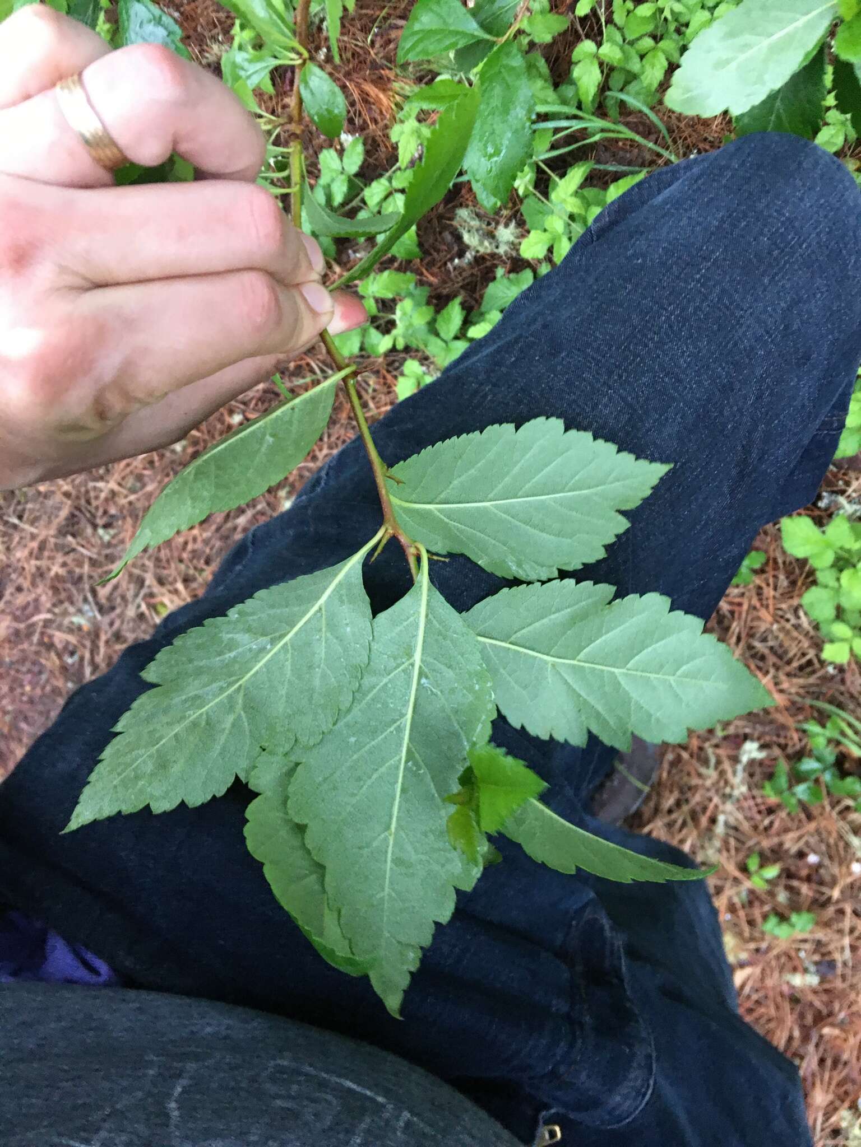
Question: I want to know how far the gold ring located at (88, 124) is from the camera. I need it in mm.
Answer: 186 mm

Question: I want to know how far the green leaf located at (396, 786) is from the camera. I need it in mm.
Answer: 201 mm

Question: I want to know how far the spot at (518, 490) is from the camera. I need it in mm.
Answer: 215 mm

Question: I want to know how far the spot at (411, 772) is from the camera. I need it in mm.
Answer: 202 mm

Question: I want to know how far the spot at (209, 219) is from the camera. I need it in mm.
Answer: 192 mm

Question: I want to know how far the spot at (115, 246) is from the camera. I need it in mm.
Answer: 185 mm

